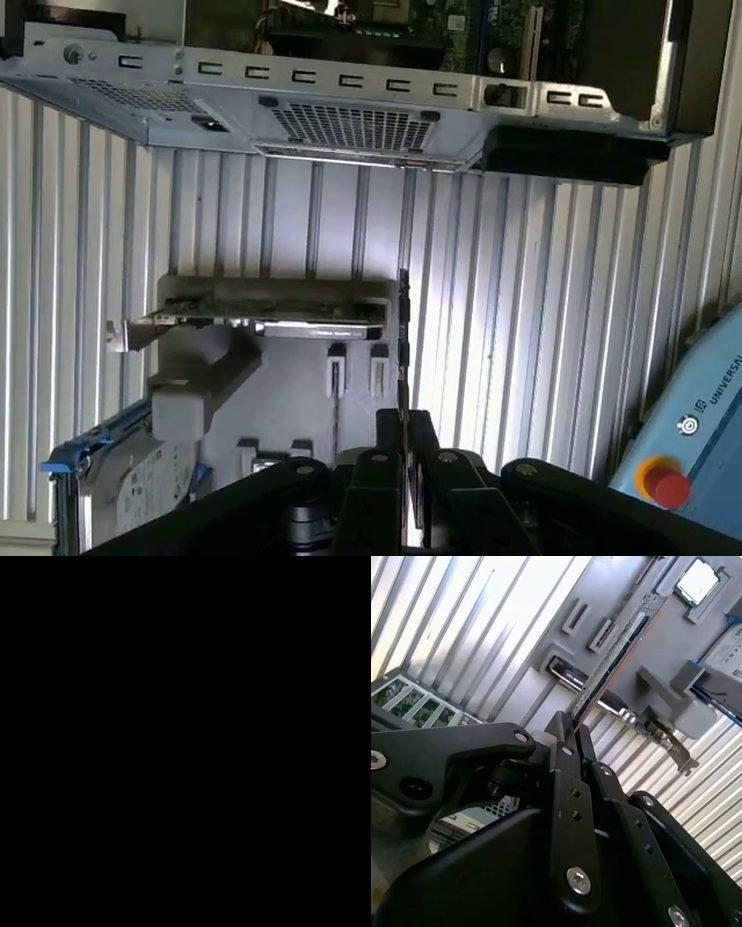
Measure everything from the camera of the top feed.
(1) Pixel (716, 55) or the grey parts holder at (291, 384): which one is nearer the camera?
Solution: Pixel (716, 55)
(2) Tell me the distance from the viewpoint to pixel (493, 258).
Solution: 38.9 centimeters
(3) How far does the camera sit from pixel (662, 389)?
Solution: 40.1 centimeters
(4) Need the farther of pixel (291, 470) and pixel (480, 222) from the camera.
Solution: Pixel (480, 222)
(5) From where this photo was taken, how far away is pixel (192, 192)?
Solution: 38.3 centimeters
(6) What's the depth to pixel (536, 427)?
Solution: 40.4 centimeters
